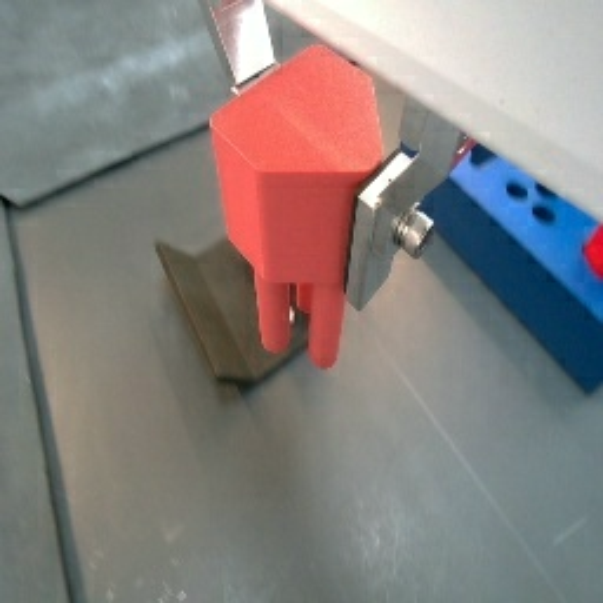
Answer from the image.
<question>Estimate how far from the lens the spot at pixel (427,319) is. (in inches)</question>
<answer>12.4 inches</answer>
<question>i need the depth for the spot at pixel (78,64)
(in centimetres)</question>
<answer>40.7 centimetres</answer>
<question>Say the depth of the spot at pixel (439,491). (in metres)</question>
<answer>0.249 metres</answer>
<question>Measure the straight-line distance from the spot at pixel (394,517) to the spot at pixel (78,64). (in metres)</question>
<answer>0.464 metres</answer>
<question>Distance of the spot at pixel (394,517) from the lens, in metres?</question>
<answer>0.242 metres</answer>
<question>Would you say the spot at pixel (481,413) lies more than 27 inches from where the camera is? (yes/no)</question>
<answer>no</answer>
